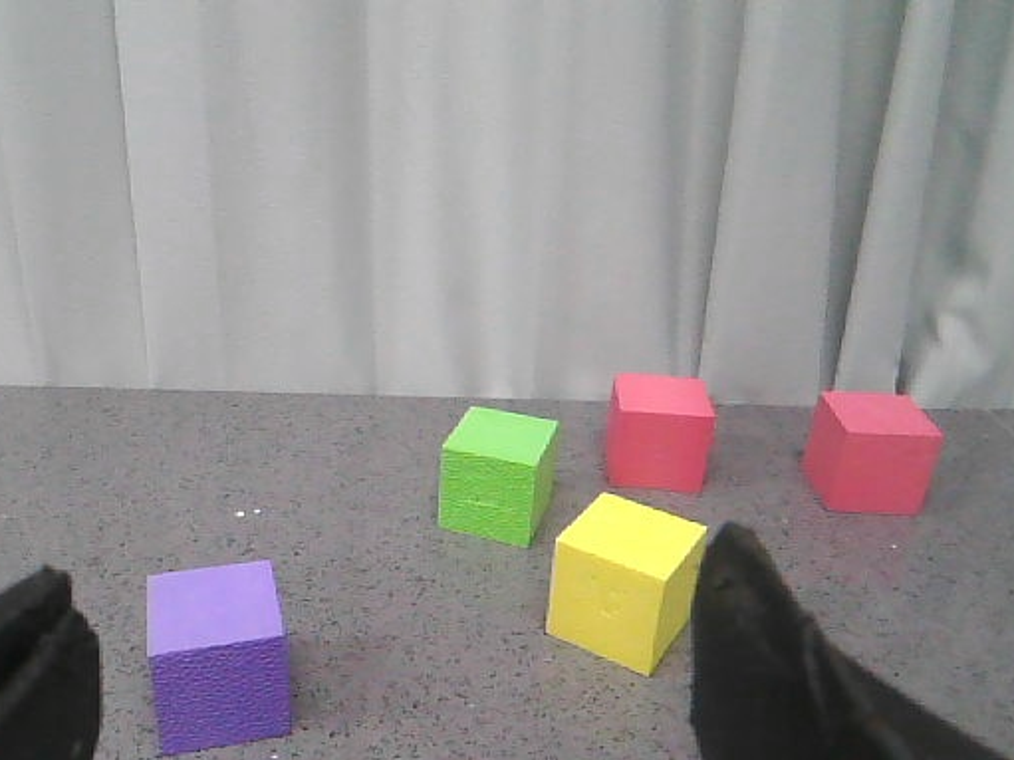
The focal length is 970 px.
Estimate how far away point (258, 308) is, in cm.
76.2
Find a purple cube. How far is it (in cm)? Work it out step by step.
Location: (215, 626)
Edges: (206, 568), (231, 743)
Size in the image = √((231 - 206)² + (743 - 568)²) = 177 px
Actual size ≈ 8.2 cm
Distance from the camera = focal length × actual size / size in the image = 970 × 8.2 / 177 = 44.9 cm
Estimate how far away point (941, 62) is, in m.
0.658
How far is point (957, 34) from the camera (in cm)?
68.4
